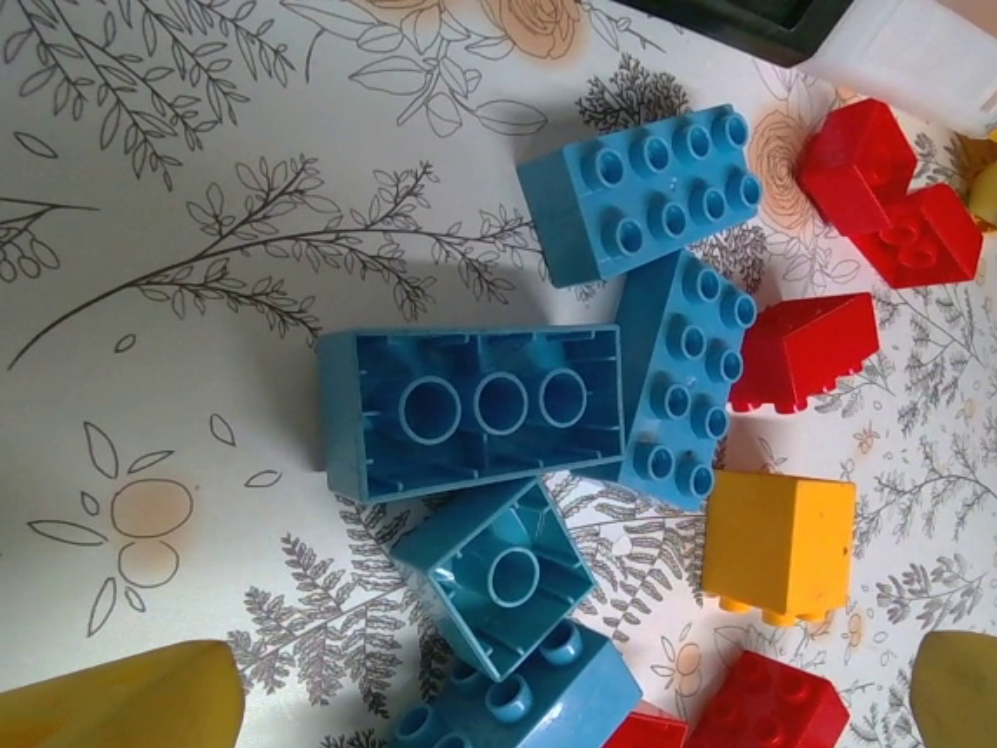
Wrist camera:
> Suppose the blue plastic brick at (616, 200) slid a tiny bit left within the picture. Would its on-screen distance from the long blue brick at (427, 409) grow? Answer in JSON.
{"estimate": "no"}
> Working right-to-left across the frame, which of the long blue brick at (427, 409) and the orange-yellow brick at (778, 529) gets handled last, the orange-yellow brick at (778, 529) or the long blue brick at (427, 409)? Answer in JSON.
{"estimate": "the long blue brick"}
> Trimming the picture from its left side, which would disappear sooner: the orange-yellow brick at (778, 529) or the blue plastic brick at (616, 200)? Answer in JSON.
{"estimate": "the blue plastic brick"}
